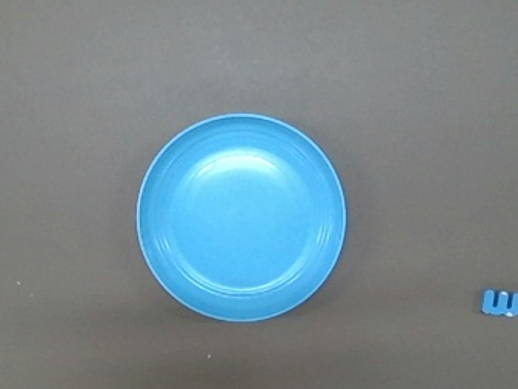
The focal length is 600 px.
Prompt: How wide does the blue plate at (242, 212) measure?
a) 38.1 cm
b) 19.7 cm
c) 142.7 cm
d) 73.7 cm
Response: b)

